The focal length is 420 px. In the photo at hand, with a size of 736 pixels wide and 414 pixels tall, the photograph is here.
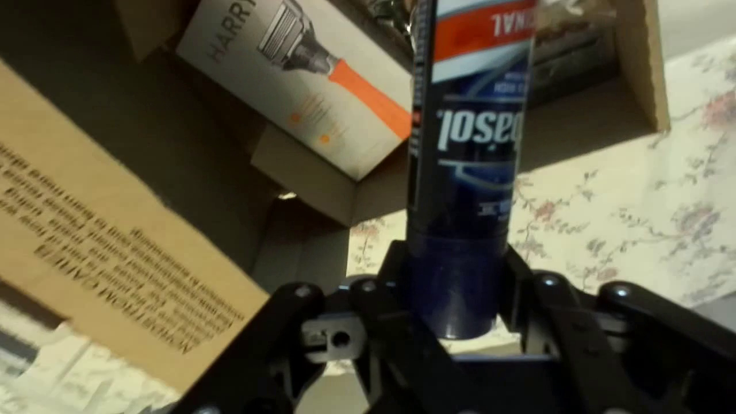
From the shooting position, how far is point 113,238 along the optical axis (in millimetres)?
205

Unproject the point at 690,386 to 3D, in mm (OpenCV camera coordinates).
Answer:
(80, 44, 106)

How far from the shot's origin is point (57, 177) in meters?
0.18

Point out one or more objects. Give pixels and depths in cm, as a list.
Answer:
- razor box (310,98): 35.4 cm
- dark can (474,127): 12.8 cm

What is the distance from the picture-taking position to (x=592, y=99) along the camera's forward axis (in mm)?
327

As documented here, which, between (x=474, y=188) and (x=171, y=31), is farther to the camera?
(x=171, y=31)

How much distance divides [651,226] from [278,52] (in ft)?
1.34

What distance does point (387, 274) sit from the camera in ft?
0.47

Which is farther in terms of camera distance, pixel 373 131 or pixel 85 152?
pixel 373 131

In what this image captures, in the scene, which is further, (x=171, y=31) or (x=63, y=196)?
(x=171, y=31)

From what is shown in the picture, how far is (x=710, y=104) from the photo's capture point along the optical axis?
0.35 meters

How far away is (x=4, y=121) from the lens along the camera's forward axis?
16.5 centimetres

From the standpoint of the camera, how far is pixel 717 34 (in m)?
0.32

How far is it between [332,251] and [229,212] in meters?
0.10

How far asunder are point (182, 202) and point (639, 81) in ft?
1.13

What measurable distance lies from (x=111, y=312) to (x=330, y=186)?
20.1 cm

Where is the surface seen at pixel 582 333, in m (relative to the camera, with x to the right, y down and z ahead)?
(0.047, 0.028, 0.094)

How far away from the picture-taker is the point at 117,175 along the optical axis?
7.34 inches
